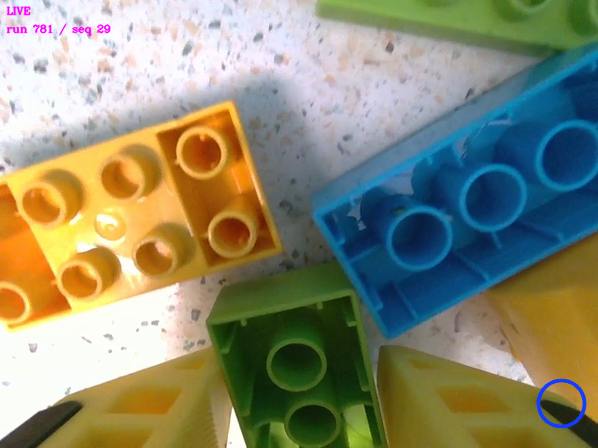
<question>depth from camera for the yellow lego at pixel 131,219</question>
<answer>7.3cm</answer>
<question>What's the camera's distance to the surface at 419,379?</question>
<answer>7.0cm</answer>
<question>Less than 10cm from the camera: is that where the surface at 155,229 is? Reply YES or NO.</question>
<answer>YES</answer>
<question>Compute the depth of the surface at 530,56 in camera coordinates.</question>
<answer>8.4cm</answer>
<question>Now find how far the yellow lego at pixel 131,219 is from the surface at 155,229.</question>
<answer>0.5cm</answer>
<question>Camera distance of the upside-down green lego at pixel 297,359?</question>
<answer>8.8cm</answer>
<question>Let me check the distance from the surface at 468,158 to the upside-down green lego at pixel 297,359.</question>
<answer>6.0cm</answer>
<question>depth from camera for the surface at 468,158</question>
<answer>7.9cm</answer>
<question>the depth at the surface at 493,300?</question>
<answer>8.9cm</answer>
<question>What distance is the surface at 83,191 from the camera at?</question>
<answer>7.2cm</answer>
